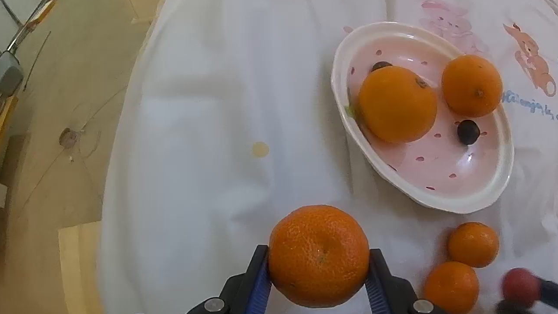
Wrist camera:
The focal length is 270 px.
For the dark berry at 467,132 versus the large mandarin at 318,256, the deeper object is the dark berry.
To grasp the large mandarin at 318,256, the gripper must open about 4.1 cm.
In the comparison between the oval pink dish at 482,173 and the white cloth at 212,126, the closer to the camera is the white cloth.
